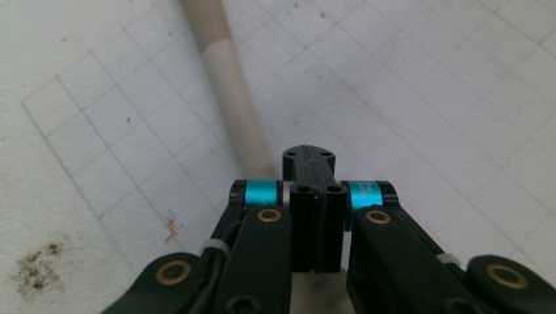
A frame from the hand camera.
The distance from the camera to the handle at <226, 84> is 13.1 cm.
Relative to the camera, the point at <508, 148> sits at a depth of 11.8 cm.
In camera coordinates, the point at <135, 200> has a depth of 12.0 cm.
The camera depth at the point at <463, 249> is 11.0 cm.
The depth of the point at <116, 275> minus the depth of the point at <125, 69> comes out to -2.3 cm.
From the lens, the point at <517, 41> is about 13.0 cm away.
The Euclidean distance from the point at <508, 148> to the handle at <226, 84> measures 12.5 cm.
